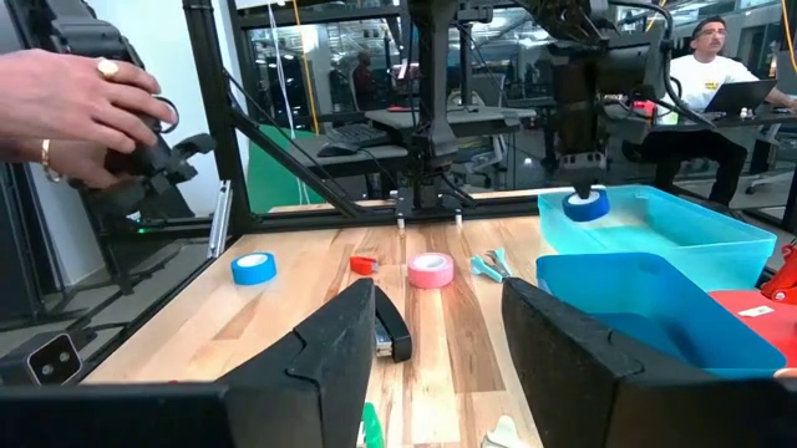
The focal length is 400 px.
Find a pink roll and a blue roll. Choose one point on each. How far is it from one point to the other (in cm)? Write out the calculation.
Pink roll: at (430, 265), depth ≈ 53.9 cm
Blue roll: at (255, 265), depth ≈ 56.4 cm
Offset across the image ≈ 24.2 cm
Depth offset = 56.4 - 53.9 = 2.5 cm
Total distance = √(offset across the image² + depth offset²) = √(24.2² + 2.5²) = 24.3 cm
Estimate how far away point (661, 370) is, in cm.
6.0
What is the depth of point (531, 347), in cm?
8.7
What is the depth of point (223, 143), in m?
0.684
